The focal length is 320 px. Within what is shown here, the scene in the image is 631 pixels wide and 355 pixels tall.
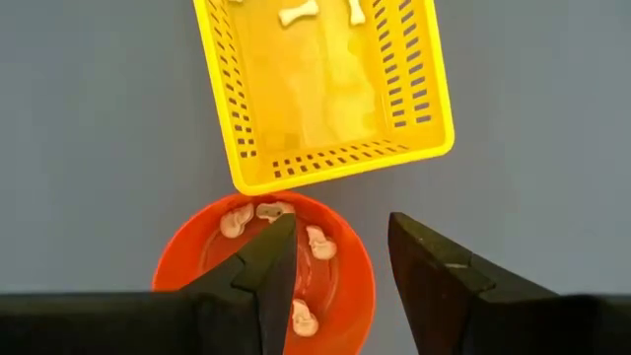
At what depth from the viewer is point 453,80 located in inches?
8.60

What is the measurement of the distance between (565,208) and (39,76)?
36.2 cm

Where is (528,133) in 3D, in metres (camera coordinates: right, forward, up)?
(0.153, 0.226, 0.032)

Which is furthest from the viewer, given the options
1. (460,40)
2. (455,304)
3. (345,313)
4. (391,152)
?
(460,40)

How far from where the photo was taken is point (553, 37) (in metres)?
0.224

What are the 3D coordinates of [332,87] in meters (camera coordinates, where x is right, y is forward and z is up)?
(0.013, 0.208, 0.059)

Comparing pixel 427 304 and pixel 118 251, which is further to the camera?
pixel 118 251

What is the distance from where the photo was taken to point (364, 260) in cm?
17.5

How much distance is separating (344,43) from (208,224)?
0.464 feet

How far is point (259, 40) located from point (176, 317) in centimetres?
19.6

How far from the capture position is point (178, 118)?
0.202 meters

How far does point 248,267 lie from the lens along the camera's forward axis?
0.067 m

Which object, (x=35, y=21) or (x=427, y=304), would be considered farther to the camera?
(x=35, y=21)

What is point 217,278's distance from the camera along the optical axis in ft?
0.205

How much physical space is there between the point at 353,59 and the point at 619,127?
20.4 cm

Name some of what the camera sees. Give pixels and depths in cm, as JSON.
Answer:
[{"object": "orange bowl", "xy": [335, 286], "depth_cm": 20.8}, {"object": "yellow basket", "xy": [325, 94], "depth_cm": 20.8}]

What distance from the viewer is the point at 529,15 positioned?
0.222m

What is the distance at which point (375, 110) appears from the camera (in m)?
0.211
